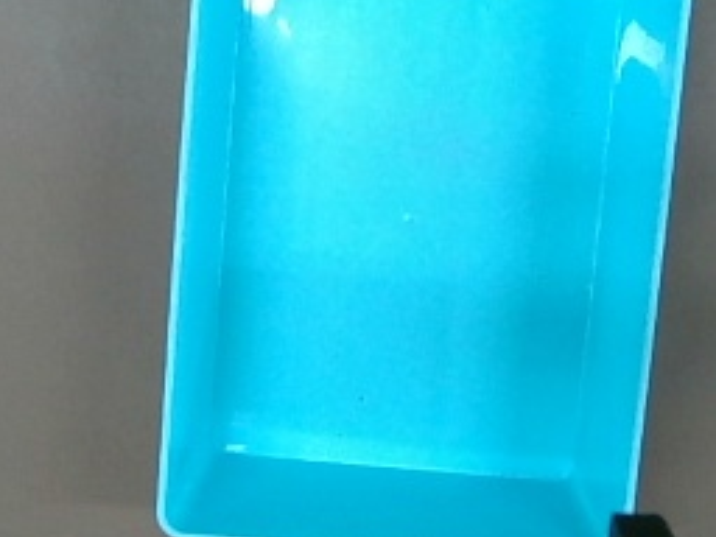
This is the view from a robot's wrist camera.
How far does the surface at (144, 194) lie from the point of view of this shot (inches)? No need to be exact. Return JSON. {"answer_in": 25}
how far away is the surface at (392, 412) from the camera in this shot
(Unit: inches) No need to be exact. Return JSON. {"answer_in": 26}
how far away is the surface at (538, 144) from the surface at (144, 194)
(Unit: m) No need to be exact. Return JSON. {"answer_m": 0.23}
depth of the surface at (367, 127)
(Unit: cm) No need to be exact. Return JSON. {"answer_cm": 63}
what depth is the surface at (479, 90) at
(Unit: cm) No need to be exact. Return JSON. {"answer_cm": 62}
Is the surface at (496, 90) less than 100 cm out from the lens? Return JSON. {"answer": true}
